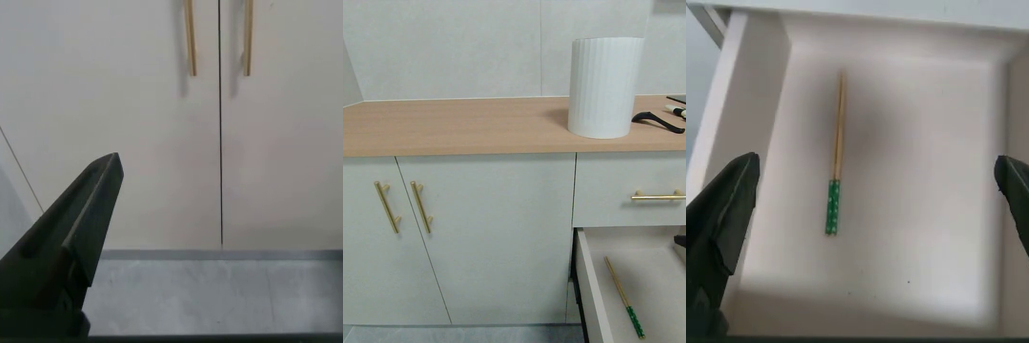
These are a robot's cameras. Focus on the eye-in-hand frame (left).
The cabinet doors located at (221, 143) are how far from the camera? (Unit: cm) Tell me briefly.
Depth: 56.4 centimetres.

The spot at pixel (59, 58) is how far from the camera? (Unit: cm) Tell me briefly.
Depth: 50.8 centimetres.

The spot at pixel (216, 103) is how far from the camera? (Unit: cm) Tell me briefly.
Depth: 51.5 centimetres.

The spot at pixel (216, 28) is how far from the camera? (Unit: cm) Tell me briefly.
Depth: 44.2 centimetres.

The spot at pixel (337, 144) is how far from the camera? (Unit: cm) Tell me briefly.
Depth: 52.9 centimetres.

The spot at pixel (301, 79) is how far from the camera? (Unit: cm) Tell me briefly.
Depth: 46.8 centimetres.

In three-dimensional space, how far apart are the spot at pixel (303, 304) and the cabinet doors located at (221, 143)? (Unit: cm) Tell me briefly.
Roughly 47.1 centimetres in a straight line.

How far is it from the spot at pixel (250, 197) over to the spot at pixel (301, 79)? (Unit: cm) Tell me briefly.
Looks like 26.5 centimetres.

